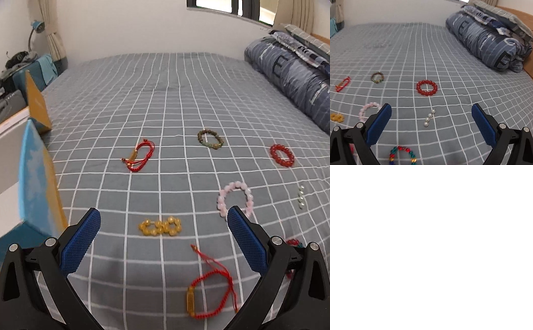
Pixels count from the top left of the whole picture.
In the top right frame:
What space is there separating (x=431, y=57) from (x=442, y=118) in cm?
38.2

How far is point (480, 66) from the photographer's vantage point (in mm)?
562

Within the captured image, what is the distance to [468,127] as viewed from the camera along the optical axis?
24.5cm

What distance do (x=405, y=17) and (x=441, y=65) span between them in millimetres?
886

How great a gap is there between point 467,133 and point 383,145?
8.37 inches

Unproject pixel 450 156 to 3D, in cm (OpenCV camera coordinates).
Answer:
(4.2, 16.9, 17.5)

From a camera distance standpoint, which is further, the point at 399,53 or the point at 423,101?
the point at 399,53

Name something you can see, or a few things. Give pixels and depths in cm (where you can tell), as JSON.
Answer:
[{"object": "pearl string", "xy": [426, 123]}, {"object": "multicoloured bracelet", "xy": [403, 160]}, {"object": "bed", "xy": [446, 53], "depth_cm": 63.3}]

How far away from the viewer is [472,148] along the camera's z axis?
0.637 ft

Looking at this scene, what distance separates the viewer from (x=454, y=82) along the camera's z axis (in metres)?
0.390

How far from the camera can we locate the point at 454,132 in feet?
0.750

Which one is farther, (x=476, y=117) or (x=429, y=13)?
(x=429, y=13)

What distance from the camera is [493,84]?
40.7cm

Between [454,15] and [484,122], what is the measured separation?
1.151 m

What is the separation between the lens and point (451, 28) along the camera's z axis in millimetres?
937

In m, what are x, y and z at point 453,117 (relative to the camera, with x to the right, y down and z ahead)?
(0.062, 0.101, 0.267)

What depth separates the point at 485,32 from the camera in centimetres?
53.3

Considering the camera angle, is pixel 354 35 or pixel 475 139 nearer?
pixel 475 139
